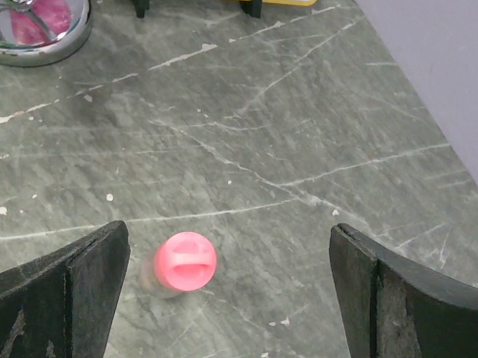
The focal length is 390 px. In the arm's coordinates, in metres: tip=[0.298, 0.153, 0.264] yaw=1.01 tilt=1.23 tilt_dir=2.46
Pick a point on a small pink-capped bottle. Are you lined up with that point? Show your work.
Small pink-capped bottle: pixel (182, 266)
Spot straight below the gripper: (175, 263)
Error right in the image ≈ 0.006 m
Error up in the image ≈ -0.001 m
Image right, in the arm's axes = (cos(yaw), sin(yaw)) = (cos(1.01), sin(1.01)) = (0.532, 0.847)
Image up, in the arm's axes = (-sin(yaw), cos(yaw)) = (-0.847, 0.532)
Move = error right * image right + error up * image up = 0.006 * (0.532, 0.847) + (-0.001) * (-0.847, 0.532) = (0.004, 0.005) m
Goal = tip + move = (0.298, 0.153) + (0.004, 0.005) = (0.302, 0.158) m
Distance to move = sqrt(0.004^2 + 0.005^2) = 0.006 m
Lined up (within 0.02 m)? 0.006 < 0.02, so yes
